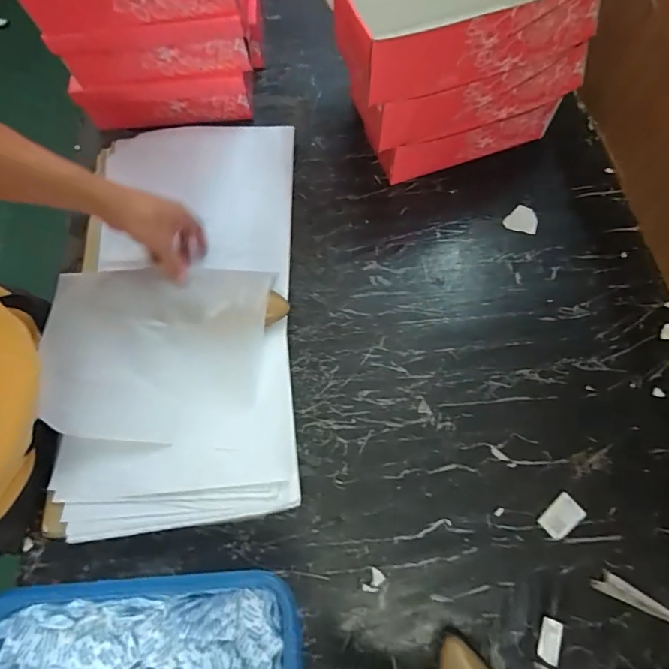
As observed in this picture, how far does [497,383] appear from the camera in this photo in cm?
63.5

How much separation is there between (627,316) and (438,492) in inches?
14.63

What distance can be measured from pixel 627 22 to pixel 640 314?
0.438m

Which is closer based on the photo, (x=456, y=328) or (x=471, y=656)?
(x=471, y=656)

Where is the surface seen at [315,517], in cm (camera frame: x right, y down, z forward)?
(-2.2, 22.2, 59.8)

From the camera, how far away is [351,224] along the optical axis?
28.28 inches

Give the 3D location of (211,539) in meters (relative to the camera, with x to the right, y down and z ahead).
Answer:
(-0.150, 0.246, 0.596)

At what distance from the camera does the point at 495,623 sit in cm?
55.6

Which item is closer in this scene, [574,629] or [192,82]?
[574,629]

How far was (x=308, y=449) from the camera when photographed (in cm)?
62.3

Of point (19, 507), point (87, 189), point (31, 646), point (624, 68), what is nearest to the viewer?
point (87, 189)

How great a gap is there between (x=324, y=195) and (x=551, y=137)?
16.38 inches

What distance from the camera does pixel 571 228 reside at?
2.294ft

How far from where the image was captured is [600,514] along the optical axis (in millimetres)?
582

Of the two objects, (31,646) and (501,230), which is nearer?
(31,646)

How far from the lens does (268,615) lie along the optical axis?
51.1 cm

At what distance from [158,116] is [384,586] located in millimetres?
804

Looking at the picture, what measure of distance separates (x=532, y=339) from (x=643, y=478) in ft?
0.692

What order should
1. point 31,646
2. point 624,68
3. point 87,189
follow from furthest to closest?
point 624,68
point 31,646
point 87,189

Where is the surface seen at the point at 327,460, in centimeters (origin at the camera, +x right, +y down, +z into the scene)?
(-0.8, 15.9, 61.8)

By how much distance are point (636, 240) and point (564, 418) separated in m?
0.314

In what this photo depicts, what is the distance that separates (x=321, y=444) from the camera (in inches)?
24.55

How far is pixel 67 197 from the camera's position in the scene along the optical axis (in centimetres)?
47.8
